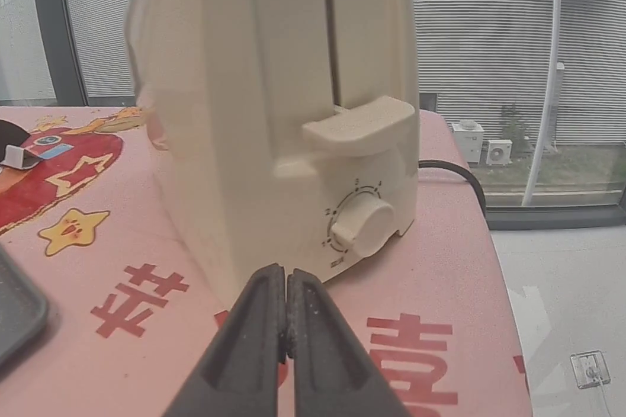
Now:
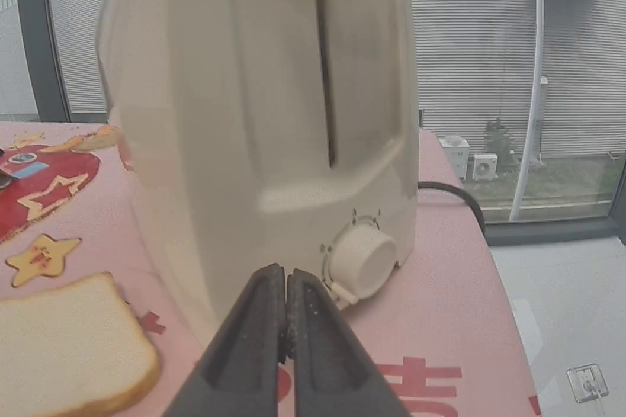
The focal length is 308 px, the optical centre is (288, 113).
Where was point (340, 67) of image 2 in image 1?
[346, 54]
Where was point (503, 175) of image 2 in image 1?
[516, 160]
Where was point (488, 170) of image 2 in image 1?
[502, 155]
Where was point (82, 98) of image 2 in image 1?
[98, 81]
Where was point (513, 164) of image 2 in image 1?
[527, 150]
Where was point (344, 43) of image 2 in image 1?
[350, 32]
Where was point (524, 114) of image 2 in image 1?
[539, 100]
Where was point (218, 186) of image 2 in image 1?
[240, 155]
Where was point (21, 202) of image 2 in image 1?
[50, 180]
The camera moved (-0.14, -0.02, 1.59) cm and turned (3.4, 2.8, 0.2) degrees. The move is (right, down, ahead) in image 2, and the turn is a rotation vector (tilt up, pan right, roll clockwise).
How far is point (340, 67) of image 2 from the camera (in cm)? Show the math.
In image 1: (346, 54)
Lens distortion: small
Corrected for the turn = (346, 54) rotated by (-3.4, -2.8, -0.2) degrees = (330, 73)
Parallax in x = 330 - 340 = -10 px
Pixels from centre = 330 - 288 = 42 px
Depth = (focal length * move right - pixels from centre * move ahead) / parallax = (308 * (-0.14) - 42 * 1.59) / (-10) = (-43.12 - 66.78) / (-10) = -109.9 / (-10) = 11.0 cm
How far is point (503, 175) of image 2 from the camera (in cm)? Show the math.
In image 1: (516, 160)
Lens distortion: too large to triangulate
Estimated depth: about 100.2 cm
